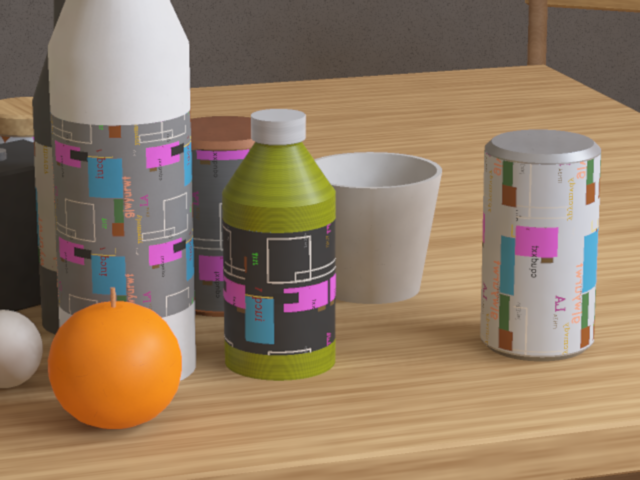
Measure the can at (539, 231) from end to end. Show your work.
Actual span ≈ 13.2 cm
Opposite edges: (536, 360), (543, 130)
Span in the image = √((543 − 536)² + (360 − 130)²) = 230 px
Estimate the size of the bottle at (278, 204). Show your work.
Actual span ≈ 15.1 cm
Opposite edges: (278, 109), (278, 380)
Span in the image = 380 − 109 = 271 px
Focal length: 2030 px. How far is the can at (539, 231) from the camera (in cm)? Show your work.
Distance = focal length × actual span / span in the image = 2030 × 13.2 / 230 = 116.5 cm
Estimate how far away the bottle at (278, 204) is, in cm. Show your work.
Distance = focal length × actual span / span in the image = 2030 × 15.1 / 271 = 113.1 cm
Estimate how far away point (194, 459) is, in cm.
102.3
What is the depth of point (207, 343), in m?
1.189
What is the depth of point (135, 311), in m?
1.050
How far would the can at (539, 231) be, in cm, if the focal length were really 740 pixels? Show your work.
Distance = focal length × actual span / span in the image = 740 × 13.2 / 230 = 42.5 cm
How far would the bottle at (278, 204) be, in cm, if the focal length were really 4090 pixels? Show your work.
Distance = focal length × actual span / span in the image = 4090 × 15.1 / 271 = 227.9 cm
